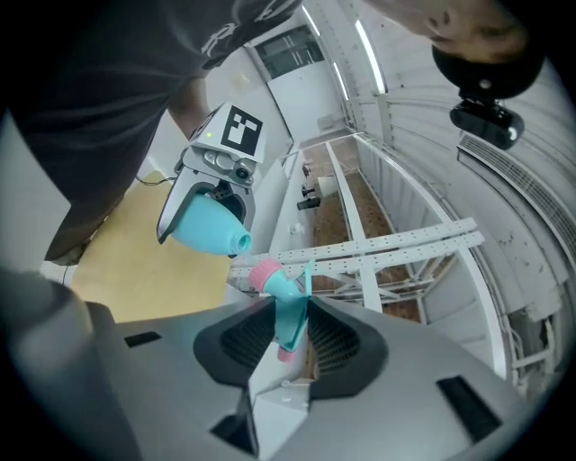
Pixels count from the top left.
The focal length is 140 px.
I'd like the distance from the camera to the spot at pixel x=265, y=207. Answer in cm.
158.3

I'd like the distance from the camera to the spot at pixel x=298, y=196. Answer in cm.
128.6

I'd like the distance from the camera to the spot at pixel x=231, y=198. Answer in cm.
20.0

